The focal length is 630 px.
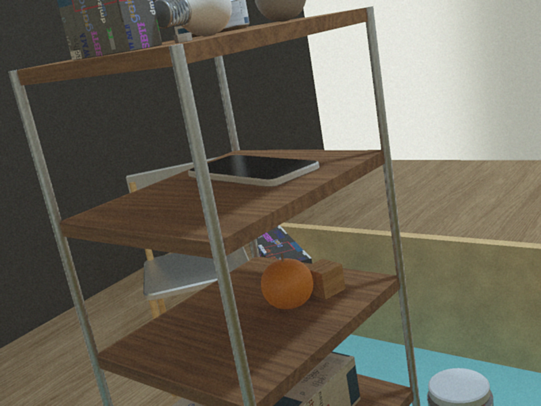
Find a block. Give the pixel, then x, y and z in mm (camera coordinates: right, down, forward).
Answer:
[326,278], at (66, 88, 734)

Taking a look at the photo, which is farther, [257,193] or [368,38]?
[368,38]

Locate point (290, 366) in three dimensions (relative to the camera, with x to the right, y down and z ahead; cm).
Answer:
(1.9, 15.9, 61.3)

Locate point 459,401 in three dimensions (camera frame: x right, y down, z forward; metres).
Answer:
(0.247, 0.260, 0.824)

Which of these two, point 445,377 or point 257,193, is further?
point 445,377

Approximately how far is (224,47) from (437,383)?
0.58m

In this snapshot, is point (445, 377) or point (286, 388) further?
point (445, 377)

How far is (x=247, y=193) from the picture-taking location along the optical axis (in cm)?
64.3

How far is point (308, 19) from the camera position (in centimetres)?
59.5

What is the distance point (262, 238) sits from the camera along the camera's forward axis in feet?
3.59

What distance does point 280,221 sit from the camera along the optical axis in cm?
57.7

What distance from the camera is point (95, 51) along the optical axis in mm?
563

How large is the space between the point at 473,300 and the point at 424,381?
0.17m

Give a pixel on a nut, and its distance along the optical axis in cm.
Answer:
[182, 38], 52.0 cm

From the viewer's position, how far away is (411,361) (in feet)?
2.60

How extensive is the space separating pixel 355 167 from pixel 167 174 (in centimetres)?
211.9

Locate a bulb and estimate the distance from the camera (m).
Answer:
[194, 15], 0.574 m

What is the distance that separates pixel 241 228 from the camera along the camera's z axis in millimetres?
538

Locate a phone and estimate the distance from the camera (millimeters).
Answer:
(257,170), 696 millimeters

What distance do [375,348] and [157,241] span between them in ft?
2.60

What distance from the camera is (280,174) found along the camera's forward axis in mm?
658
